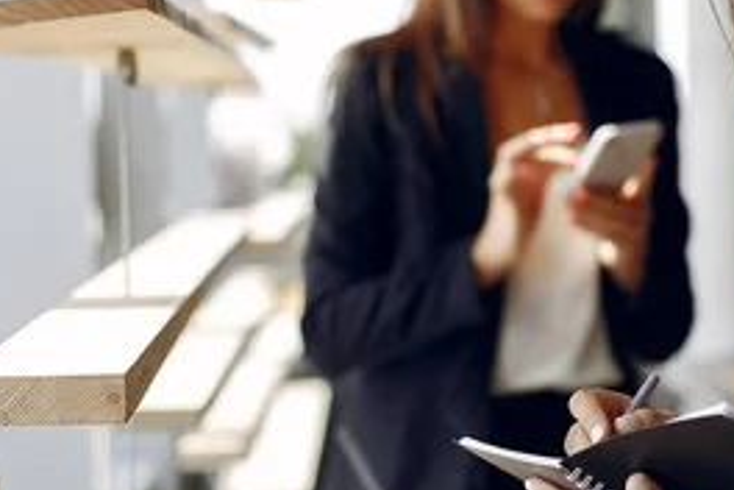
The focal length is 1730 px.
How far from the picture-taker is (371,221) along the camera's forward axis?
2.13 meters

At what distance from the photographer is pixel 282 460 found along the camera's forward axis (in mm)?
4347

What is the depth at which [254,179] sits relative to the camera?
5.73 meters

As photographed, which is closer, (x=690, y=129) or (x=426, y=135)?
(x=426, y=135)

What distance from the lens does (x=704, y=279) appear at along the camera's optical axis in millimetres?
5091

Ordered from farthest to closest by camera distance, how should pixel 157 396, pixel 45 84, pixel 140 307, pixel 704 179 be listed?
1. pixel 704 179
2. pixel 45 84
3. pixel 157 396
4. pixel 140 307

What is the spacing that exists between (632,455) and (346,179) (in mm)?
1031

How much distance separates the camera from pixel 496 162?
83.3 inches

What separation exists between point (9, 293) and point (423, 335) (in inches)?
31.0

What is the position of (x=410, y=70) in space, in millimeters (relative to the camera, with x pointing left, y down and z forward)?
(-53, -214, 2129)

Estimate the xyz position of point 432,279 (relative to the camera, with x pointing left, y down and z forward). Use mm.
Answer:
(-78, 41, 2057)

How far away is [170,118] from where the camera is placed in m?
5.31

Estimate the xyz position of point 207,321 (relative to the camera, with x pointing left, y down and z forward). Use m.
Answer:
(0.26, 0.13, 2.87)

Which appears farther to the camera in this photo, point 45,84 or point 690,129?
point 690,129

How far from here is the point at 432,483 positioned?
2072 millimetres

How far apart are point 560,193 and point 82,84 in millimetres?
938

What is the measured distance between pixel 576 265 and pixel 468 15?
34 cm

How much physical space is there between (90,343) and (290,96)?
177 inches

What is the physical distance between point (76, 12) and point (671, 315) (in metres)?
1.25

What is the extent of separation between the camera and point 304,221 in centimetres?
379

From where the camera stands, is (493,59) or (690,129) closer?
(493,59)

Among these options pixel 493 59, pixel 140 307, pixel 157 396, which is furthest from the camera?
pixel 493 59

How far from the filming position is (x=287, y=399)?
17.4 ft
